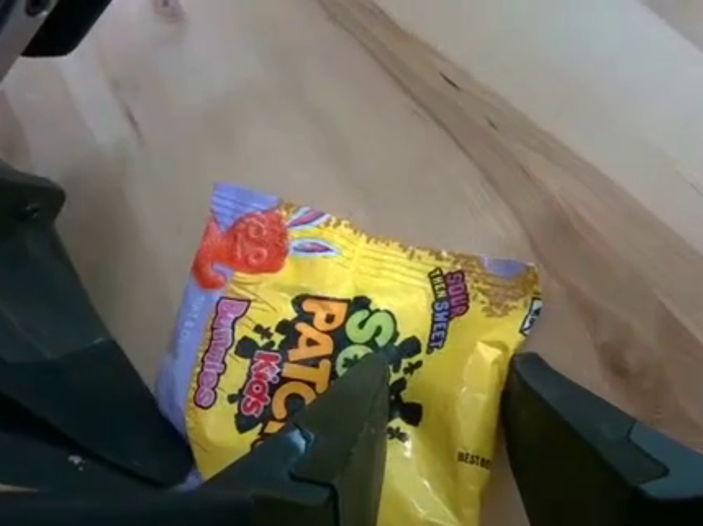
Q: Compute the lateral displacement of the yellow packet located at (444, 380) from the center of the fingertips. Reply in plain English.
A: That's 0.003 m to the left.
